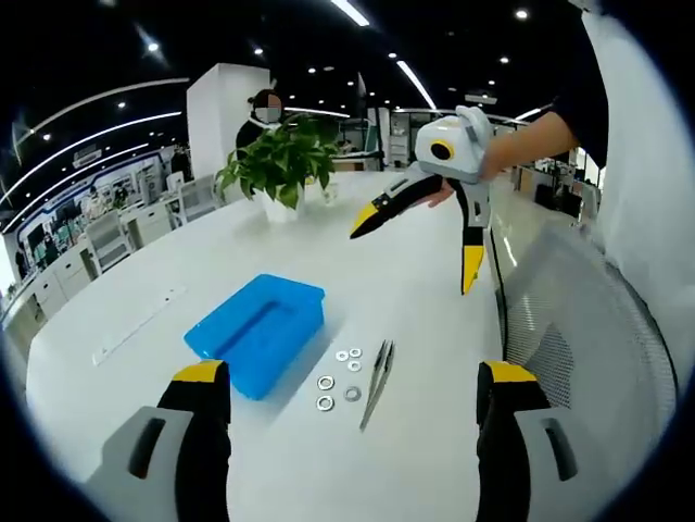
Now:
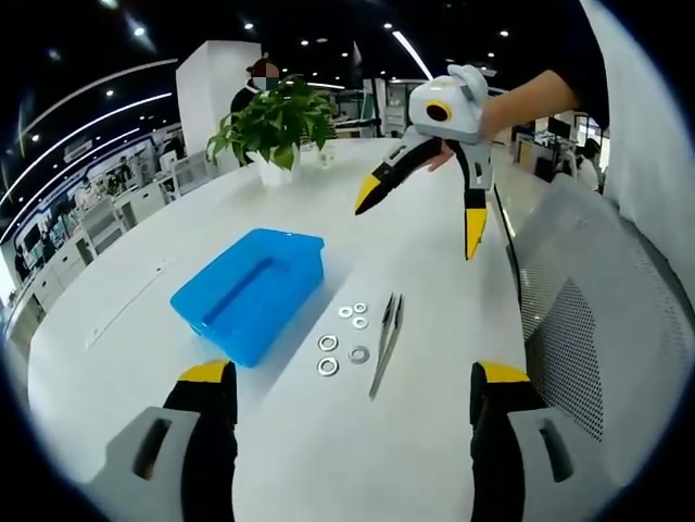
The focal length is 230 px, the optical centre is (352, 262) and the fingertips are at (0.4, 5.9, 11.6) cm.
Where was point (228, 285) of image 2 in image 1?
[236, 325]
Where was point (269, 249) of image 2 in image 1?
[274, 294]
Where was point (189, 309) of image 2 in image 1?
[200, 345]
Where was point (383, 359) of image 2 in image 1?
[373, 398]
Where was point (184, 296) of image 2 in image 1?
[195, 333]
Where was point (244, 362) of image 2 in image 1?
[251, 395]
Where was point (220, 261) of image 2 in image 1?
[229, 304]
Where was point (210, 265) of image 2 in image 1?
[219, 308]
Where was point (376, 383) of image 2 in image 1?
[366, 418]
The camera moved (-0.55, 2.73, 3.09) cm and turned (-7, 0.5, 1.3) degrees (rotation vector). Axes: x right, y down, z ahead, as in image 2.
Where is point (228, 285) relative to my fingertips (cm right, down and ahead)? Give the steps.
Same point in image 1: (236, 325)
Lens distortion: too large to triangulate
Depth by eye ≈ 27.2 cm
Right of the camera ≈ -16.4 cm
Down from the camera ≈ 3.1 cm
From the fingertips = (right, down, depth) - fingertips = (-16.4, 3.1, 27.2) - (0.4, 5.9, 11.6) = (-16.8, -2.8, 15.6) cm
Between the fingers? no
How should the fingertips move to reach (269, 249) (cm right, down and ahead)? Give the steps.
Same point in image 1: (274, 294)
Lens distortion: small
Corrected for the turn = (274, 294) rotated by (7, -0.5, -1.3) degrees = (273, 268)
Shift in y = 268 - 249 = 19 px
Pixels from centre = 268 - 262 = 6 px
Depth = (focal length × move down - pixels from centre × move ahead) / shift = (230 × 2.73 - 6 × 3.09) / 19 = (627.9 - 18.54) / 19 = 609.36 / 19 = 32.1 cm
Right of the camera ≈ -12.0 cm
Down from the camera ≈ -1.8 cm
From the fingertips = (right, down, depth) - fingertips = (-12.0, -1.8, 32.1) - (0.4, 5.9, 11.6) = (-12.4, -7.7, 20.5) cm
Between the fingers? no
